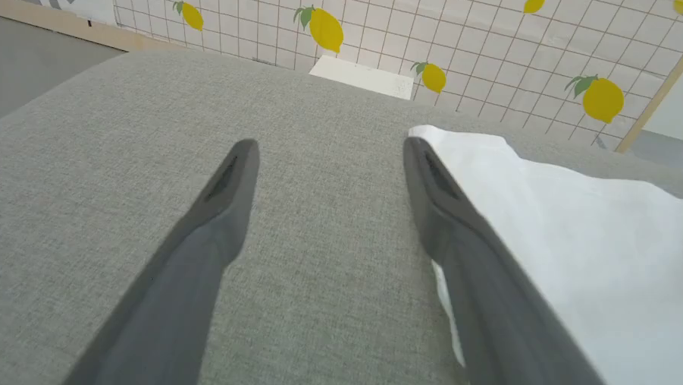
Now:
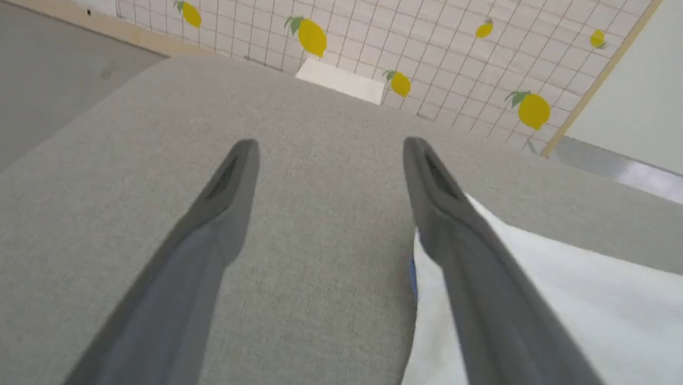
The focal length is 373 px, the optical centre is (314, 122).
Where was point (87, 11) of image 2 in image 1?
[88, 22]
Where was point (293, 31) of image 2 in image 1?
[304, 24]
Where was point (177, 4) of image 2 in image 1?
[176, 5]
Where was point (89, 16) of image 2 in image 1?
[90, 27]
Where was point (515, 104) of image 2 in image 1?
[578, 93]
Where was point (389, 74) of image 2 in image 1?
[419, 66]
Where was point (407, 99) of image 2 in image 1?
[442, 95]
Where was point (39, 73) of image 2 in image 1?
[35, 90]
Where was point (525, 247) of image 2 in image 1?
[674, 338]
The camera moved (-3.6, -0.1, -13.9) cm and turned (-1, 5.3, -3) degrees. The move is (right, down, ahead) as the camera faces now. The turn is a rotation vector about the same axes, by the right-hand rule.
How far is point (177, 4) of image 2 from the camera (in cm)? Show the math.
In image 1: (176, 5)
Lens distortion: small
With the camera's turn undone = (176, 5) rotated by (1, -5.3, 3) degrees = (141, -15)
Disparity in x = 141 − 177 = -36 px
Pixels from centre = 141 − 314 = -173 px
Depth = (focal length × move right − pixels from centre × move ahead) / disparity = (373 × (-3.6) − (-173) × (-13.9)) / (-36) = (-1342.8 − 2404.7) / (-36) = -3747.5 / (-36) = 104.1 cm
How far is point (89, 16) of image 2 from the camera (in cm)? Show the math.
In image 1: (90, 27)
Lens distortion: small
With the camera's turn undone = (90, 27) rotated by (1, -5.3, 3) degrees = (45, 0)
Disparity in x = 45 − 89 = -44 px
Pixels from centre = 45 − 314 = -269 px
Depth = (focal length × move right − pixels from centre × move ahead) / disparity = (373 × (-3.6) − (-269) × (-13.9)) / (-44) = (-1342.8 − 3739.1) / (-44) = -5081.9 / (-44) = 115.5 cm
